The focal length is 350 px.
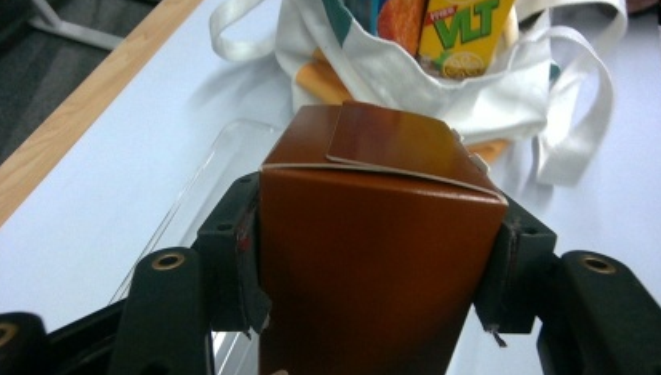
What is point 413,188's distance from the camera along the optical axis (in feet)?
0.24

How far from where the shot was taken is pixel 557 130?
29.0 centimetres

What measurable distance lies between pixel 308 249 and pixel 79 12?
1.98 metres

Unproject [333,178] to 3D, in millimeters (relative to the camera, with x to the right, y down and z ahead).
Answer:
(1, -2, 75)

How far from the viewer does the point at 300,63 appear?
11.58 inches

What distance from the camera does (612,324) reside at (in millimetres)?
55

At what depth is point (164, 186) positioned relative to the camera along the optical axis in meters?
0.29

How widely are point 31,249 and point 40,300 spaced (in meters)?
0.05

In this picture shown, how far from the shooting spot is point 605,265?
0.07 meters

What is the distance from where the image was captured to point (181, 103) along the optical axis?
1.122ft

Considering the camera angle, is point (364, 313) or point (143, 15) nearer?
point (364, 313)

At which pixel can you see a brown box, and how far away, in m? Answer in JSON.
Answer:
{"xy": [373, 236], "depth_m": 0.079}

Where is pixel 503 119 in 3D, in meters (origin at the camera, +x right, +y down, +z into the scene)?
(0.123, -0.049, 0.248)

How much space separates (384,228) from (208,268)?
0.04 meters

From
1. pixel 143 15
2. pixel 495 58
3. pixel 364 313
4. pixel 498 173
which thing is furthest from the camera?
pixel 143 15

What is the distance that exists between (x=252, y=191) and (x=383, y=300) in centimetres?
4.4

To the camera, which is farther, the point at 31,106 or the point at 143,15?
the point at 143,15

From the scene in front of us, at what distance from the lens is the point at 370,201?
0.248ft
